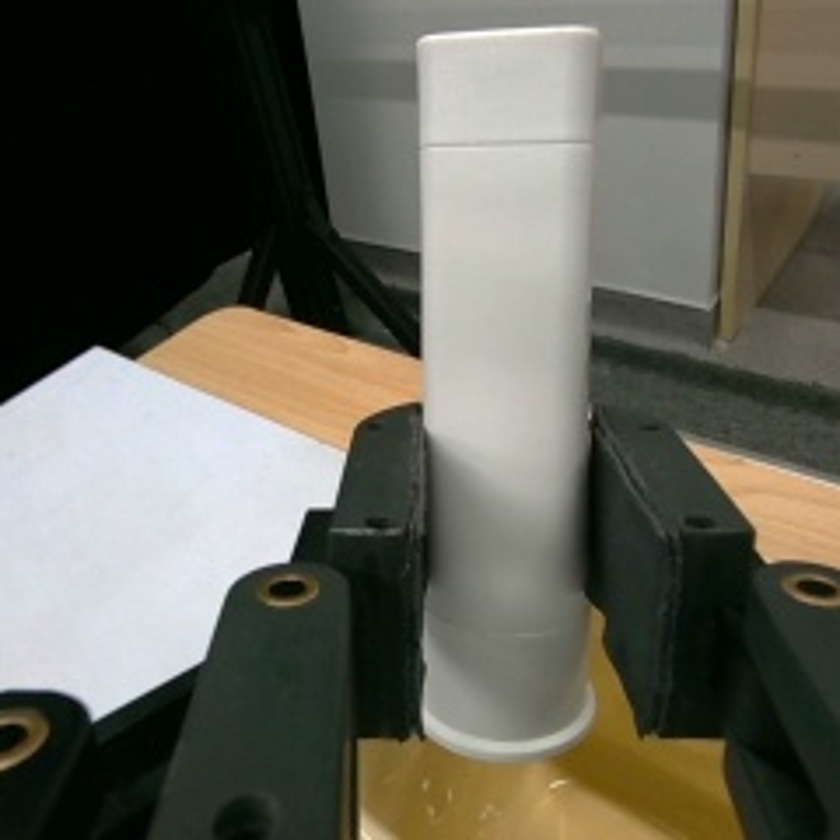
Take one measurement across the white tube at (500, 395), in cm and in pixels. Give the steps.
True size ~ 1.9 cm
Opposite edges: (425, 395), (586, 395)
Apparent size = 586 - 425 = 161 px
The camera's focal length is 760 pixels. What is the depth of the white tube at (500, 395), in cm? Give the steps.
Distance from the camera = focal length * true size / apparent size = 760 * 1.9 / 161 = 9.0 cm
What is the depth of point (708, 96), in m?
1.14
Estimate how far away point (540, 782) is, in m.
0.22
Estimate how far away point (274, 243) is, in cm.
142.2
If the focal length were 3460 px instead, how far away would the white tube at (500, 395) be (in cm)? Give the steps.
Distance from the camera = focal length * true size / apparent size = 3460 * 1.9 / 161 = 40.8 cm
